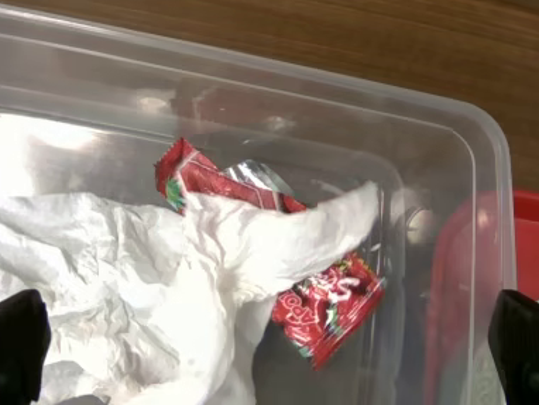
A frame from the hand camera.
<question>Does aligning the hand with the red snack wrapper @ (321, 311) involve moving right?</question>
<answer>yes</answer>
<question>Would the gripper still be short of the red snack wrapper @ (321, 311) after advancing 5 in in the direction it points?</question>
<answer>no</answer>
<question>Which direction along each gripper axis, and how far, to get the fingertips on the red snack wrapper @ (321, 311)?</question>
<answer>right: 1.0 in, down: 4.0 in and forward: 4.0 in</answer>
